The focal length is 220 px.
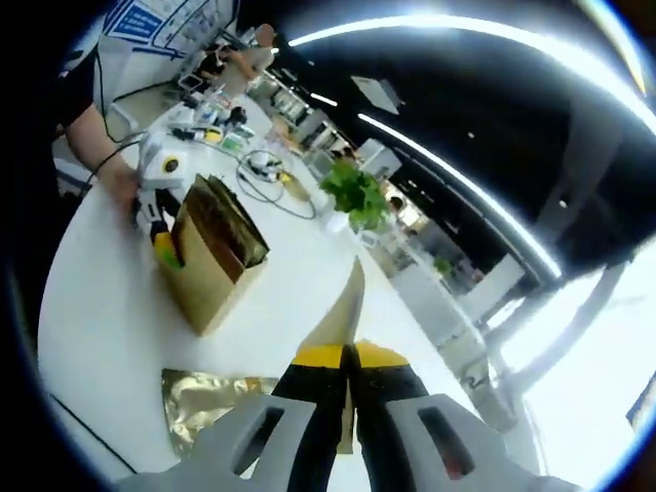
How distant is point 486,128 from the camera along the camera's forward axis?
81.94 inches

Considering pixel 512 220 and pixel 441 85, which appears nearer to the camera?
pixel 441 85

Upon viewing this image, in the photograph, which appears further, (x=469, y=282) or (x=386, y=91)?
(x=469, y=282)

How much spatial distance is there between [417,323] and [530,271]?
5155 millimetres

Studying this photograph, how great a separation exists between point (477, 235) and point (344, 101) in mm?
4844

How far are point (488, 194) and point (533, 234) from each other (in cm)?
119.8

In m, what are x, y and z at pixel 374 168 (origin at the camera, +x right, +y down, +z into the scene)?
(1.104, -1.879, 5.002)

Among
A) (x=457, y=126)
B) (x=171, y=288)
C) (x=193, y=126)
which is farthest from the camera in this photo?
(x=457, y=126)

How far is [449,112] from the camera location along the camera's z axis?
8.232 feet

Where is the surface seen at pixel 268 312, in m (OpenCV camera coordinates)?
(-0.109, 0.120, 0.374)

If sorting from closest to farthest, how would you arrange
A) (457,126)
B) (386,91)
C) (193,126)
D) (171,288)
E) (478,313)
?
(171,288) < (193,126) < (457,126) < (386,91) < (478,313)

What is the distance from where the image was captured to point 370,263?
3.574ft

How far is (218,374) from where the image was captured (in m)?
0.217

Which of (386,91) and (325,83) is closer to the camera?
(386,91)

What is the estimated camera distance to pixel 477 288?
14.401ft

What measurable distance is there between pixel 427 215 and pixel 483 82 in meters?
3.724

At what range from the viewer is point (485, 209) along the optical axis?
4024mm

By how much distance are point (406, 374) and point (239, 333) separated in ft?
0.944

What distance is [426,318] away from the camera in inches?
39.97

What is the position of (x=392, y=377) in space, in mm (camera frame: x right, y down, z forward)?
(25, 53, 74)

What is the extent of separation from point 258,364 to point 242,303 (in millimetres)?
110

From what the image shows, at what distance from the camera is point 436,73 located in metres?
1.951

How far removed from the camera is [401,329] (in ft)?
2.476
